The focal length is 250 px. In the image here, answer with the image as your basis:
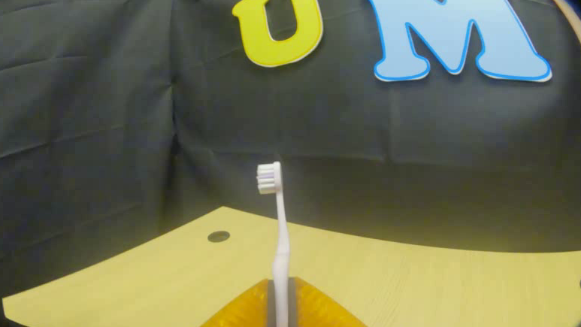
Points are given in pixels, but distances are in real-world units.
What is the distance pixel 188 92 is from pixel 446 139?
81.6 centimetres

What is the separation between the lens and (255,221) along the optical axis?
1.991 ft

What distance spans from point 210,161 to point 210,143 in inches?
2.74

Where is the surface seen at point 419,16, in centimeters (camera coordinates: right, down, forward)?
(24.7, -32.3, 32.9)

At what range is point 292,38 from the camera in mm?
545

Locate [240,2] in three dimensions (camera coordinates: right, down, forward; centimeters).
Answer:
(-14.6, -57.7, 58.5)

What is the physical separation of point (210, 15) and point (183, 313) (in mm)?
950

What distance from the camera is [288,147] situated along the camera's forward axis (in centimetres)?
62.3

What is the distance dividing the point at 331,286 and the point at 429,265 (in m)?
0.185

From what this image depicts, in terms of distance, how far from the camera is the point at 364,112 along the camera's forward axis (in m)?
0.474

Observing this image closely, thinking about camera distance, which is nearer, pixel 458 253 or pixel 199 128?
pixel 458 253

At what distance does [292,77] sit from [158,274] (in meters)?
0.588

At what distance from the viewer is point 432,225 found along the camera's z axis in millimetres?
411

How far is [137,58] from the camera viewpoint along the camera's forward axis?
71.7cm

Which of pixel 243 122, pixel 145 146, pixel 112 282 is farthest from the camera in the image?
pixel 145 146

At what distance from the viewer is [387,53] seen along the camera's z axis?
1.341ft

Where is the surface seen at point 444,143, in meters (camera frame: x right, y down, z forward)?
(0.279, -0.045, 0.372)

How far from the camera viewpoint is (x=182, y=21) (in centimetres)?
73.9

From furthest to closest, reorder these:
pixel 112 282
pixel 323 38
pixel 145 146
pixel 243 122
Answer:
pixel 145 146
pixel 243 122
pixel 323 38
pixel 112 282

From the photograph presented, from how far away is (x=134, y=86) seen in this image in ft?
2.397

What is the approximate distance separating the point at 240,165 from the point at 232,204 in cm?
17.0

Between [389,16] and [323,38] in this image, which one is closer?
[389,16]

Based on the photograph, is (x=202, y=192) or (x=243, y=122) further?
(x=202, y=192)
